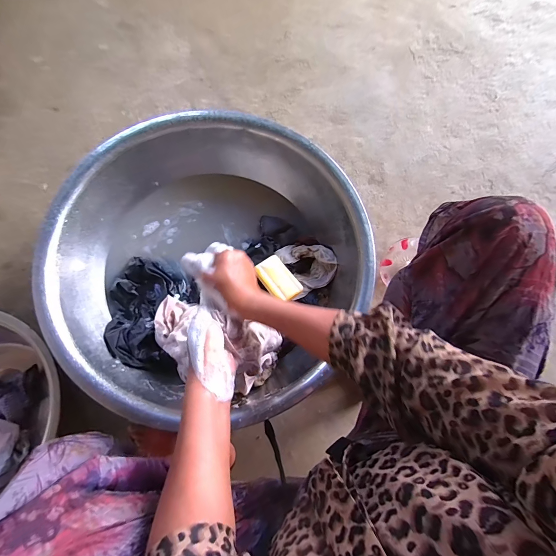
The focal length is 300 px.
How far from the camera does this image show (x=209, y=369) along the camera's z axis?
37.0 cm

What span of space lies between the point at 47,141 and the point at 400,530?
1171 mm

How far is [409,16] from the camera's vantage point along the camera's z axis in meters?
1.092

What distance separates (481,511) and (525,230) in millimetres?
296

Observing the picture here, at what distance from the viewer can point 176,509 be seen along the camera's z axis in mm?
283

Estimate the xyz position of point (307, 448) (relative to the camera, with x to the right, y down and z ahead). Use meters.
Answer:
(0.067, 0.391, 0.685)

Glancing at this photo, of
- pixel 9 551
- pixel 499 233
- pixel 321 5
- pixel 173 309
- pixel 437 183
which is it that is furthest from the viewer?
pixel 321 5

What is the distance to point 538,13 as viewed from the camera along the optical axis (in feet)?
3.827

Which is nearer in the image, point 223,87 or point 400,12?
point 223,87

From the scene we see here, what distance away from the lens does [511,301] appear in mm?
345

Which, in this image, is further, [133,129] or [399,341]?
[133,129]

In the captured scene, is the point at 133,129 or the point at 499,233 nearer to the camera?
the point at 499,233

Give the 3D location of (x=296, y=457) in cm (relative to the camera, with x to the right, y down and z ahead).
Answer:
(4.1, 40.1, 66.7)

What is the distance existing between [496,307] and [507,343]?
44 millimetres

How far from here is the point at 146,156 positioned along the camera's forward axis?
27.78 inches

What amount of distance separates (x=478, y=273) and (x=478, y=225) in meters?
0.058

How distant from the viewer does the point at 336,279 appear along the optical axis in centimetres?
70.8

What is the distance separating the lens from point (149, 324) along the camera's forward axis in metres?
0.652

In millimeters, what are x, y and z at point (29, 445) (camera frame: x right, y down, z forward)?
(-537, 362, 646)

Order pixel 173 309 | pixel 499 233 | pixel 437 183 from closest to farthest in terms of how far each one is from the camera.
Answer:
pixel 499 233 → pixel 173 309 → pixel 437 183

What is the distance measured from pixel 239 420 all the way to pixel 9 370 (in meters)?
0.610

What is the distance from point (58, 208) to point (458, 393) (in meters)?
0.740

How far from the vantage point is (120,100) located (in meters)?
0.902
